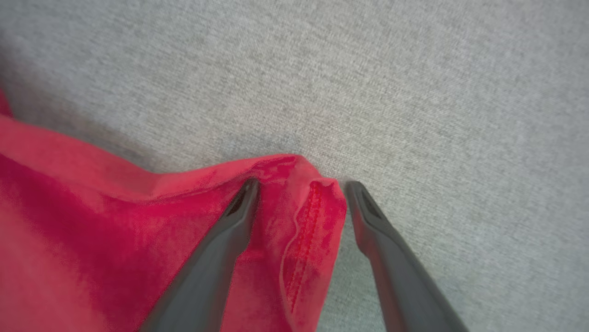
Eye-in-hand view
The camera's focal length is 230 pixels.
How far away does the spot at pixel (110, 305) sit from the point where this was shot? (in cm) Around 9 cm.
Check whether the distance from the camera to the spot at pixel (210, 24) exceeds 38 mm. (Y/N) Y.
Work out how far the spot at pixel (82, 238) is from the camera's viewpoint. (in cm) Around 9 cm.
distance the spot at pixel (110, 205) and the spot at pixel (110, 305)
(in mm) Around 44 mm.
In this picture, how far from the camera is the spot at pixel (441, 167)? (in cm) Around 10 cm.
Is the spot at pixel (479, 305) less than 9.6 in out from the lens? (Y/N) Y.
